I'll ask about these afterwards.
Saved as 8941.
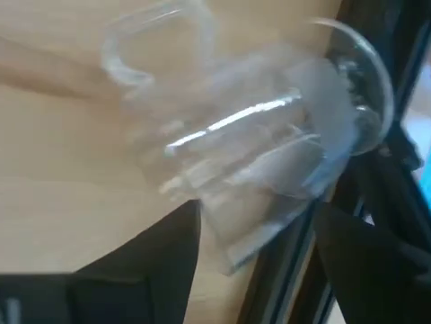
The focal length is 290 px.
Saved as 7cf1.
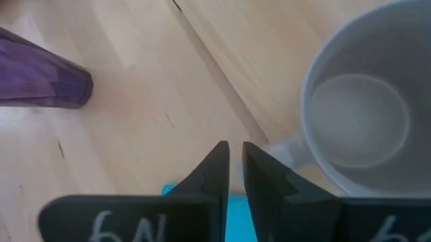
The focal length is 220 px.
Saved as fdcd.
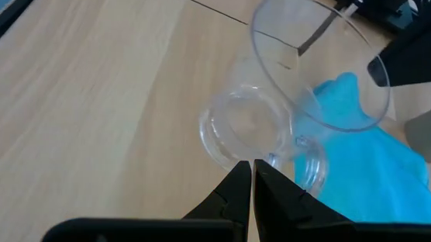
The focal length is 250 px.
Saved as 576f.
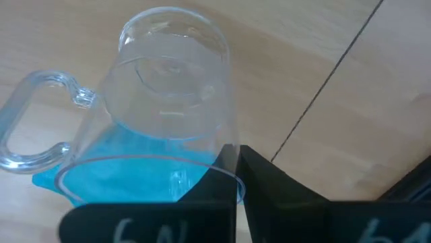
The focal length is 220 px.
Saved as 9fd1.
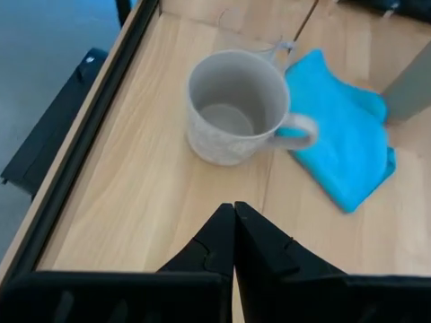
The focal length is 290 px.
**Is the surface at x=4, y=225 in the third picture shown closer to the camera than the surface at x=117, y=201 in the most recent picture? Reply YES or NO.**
YES

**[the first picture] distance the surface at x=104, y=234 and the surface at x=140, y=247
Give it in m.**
0.084

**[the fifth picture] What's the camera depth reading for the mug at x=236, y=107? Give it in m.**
0.376

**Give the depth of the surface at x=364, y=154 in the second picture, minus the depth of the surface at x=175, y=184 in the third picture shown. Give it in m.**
0.044

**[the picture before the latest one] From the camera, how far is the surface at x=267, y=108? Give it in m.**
0.199

